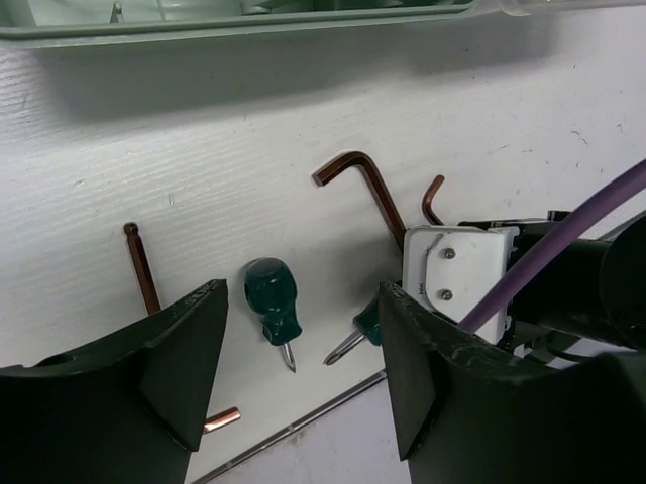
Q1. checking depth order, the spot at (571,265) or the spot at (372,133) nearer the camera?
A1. The spot at (571,265).

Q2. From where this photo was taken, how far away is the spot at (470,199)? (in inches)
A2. 14.3 inches.

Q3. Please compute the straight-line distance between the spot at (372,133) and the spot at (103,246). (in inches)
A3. 7.9 inches.

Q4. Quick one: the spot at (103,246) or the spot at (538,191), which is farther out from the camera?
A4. The spot at (538,191).

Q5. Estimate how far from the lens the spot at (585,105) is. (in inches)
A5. 16.4 inches.

